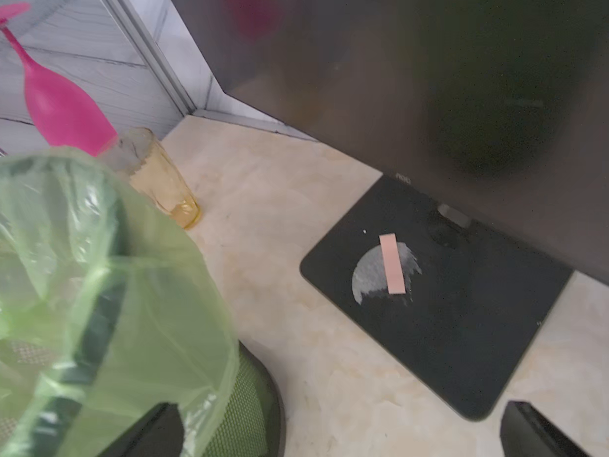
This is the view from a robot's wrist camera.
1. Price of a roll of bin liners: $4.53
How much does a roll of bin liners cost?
A roll of bin liners costs $4.53.
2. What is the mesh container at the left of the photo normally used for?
Holding trash
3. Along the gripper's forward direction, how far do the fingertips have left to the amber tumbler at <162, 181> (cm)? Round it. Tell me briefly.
It's 35 cm.
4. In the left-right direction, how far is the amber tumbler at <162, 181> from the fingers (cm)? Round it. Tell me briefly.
Roughly 25 cm to the left for the amber tumbler at <162, 181>.
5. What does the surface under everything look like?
It is a pale beige surface with a mottled, stone-like look.
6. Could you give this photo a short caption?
Lined bin beside a monitor stand
